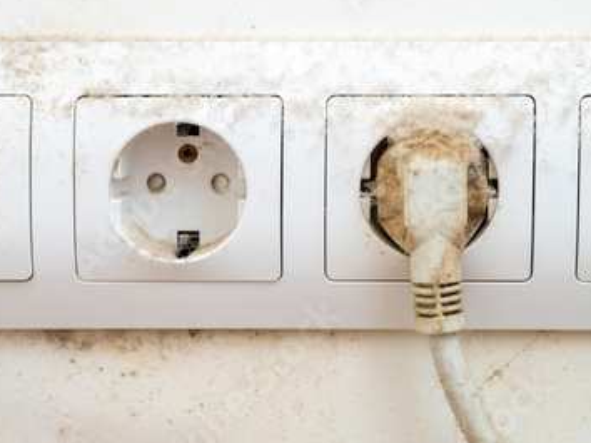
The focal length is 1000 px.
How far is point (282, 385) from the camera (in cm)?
28.5
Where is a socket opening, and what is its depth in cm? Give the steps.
Position in the image: (177, 191)
Endpoints: (171, 261), (184, 122)
Span in pixels = √((184 - 171)² + (261 - 122)²) = 140 px
Physical span ≈ 4.0 cm
Distance from the camera = focal length × physical span / span in pixels = 1000 × 4.0 / 140 = 28.6 cm
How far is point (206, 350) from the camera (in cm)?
28.6
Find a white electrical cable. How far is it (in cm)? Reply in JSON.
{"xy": [468, 402], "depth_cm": 26.4}
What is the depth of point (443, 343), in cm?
26.4
